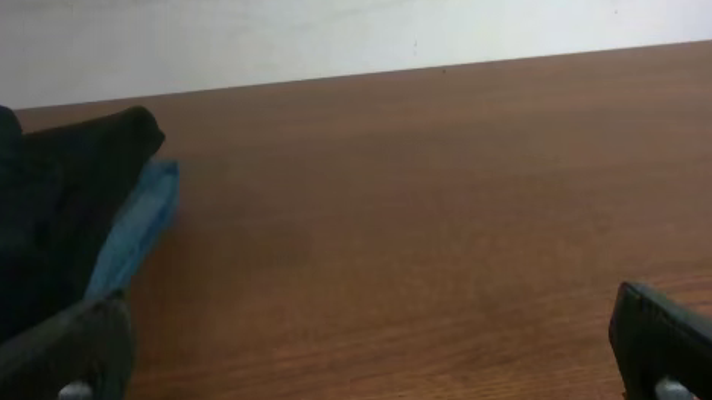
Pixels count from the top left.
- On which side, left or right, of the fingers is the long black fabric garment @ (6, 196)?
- left
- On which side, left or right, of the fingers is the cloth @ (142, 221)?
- left
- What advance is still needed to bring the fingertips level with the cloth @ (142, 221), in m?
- about 0.224 m
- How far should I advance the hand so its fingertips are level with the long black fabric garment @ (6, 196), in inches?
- about 4.0 in
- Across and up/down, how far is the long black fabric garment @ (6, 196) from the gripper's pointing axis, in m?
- 0.154 m to the left / 0.041 m down
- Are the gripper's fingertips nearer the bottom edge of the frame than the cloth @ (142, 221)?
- yes
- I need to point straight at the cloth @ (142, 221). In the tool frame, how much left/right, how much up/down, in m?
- 0.170 m to the left / 0.141 m down
